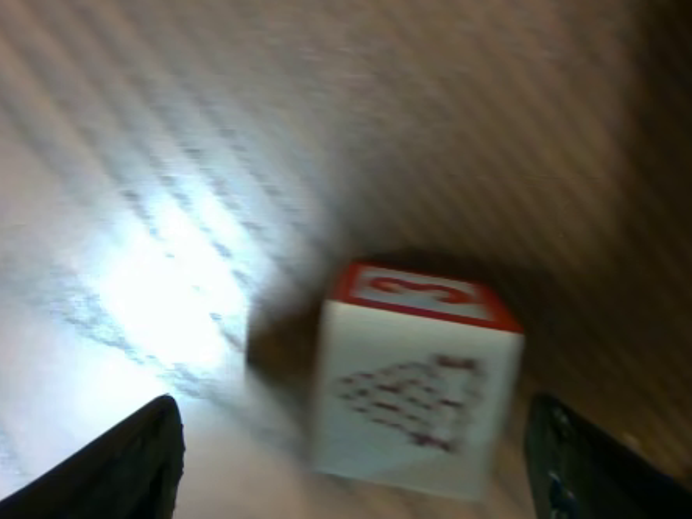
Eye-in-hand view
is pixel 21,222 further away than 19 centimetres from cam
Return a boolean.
False
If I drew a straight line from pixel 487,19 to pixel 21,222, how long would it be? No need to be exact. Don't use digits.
Eleven centimetres
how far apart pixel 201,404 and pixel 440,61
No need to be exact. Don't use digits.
Nine centimetres
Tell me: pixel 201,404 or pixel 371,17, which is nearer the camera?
Pixel 371,17
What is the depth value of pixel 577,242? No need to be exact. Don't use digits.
Ten centimetres
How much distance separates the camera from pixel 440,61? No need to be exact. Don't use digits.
Ten centimetres
